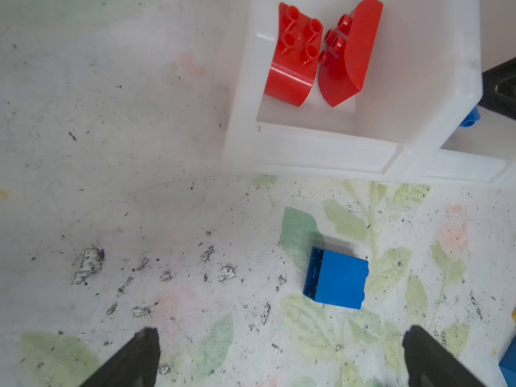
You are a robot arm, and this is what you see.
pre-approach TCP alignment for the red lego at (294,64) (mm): right by 6, up by 79
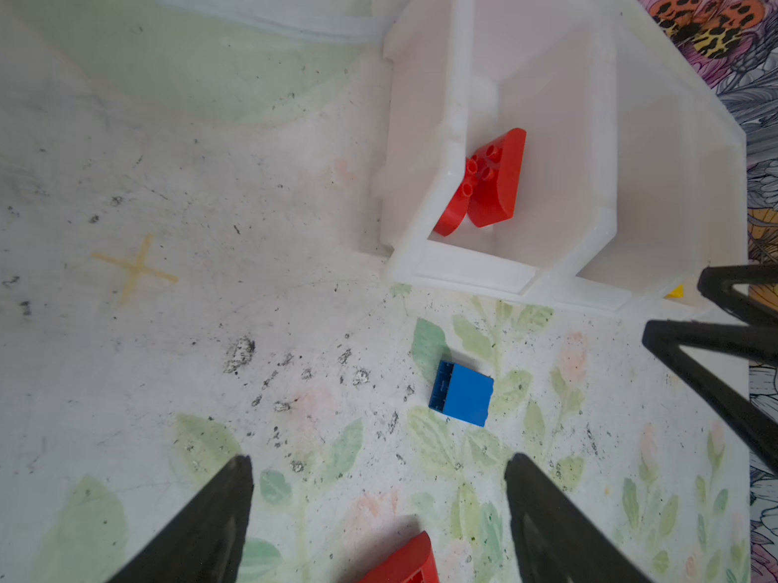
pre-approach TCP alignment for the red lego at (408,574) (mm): right by 14, down by 124
